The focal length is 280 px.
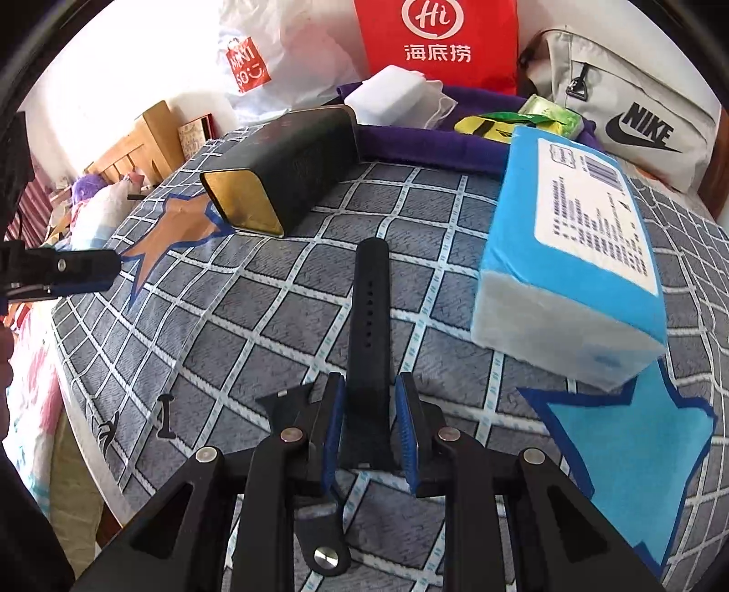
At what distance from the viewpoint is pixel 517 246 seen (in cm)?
9.0

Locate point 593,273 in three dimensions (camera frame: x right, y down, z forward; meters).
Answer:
(0.081, -0.013, 0.078)

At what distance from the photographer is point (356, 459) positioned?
107mm

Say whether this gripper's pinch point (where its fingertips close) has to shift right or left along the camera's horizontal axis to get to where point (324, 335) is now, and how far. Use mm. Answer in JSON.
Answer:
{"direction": "left", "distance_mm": 25}

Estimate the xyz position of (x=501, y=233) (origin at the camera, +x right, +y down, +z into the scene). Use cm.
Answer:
(4.9, -2.9, 9.5)

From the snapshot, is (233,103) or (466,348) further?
(233,103)

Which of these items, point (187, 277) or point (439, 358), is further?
point (187, 277)

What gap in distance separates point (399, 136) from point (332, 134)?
0.192 feet

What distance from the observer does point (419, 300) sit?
148mm

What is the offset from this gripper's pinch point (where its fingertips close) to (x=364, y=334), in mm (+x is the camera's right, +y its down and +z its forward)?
(-4, -24, 9)

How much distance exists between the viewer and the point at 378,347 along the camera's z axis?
133mm

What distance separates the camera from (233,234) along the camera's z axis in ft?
0.69

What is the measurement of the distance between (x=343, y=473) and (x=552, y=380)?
4.19 inches

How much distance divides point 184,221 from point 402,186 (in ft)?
0.75

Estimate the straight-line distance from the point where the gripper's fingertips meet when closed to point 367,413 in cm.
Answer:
1.5

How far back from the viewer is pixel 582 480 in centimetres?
8.1

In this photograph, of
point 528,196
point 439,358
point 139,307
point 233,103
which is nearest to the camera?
point 528,196

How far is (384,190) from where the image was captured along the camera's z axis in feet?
0.69

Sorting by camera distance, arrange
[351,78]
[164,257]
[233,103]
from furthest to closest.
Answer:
[233,103]
[351,78]
[164,257]

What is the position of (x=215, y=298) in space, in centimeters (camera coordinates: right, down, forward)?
(-10.6, -0.8, 17.1)

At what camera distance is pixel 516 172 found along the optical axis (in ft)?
0.38

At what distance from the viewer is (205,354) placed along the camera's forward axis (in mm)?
147

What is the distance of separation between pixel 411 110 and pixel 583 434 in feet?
1.02

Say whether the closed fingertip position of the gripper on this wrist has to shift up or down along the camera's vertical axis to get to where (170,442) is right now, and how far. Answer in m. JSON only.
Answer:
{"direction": "down", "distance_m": 0.041}

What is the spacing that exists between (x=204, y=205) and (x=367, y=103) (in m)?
0.20

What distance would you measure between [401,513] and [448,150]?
24.4cm

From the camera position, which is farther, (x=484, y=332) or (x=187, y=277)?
(x=187, y=277)
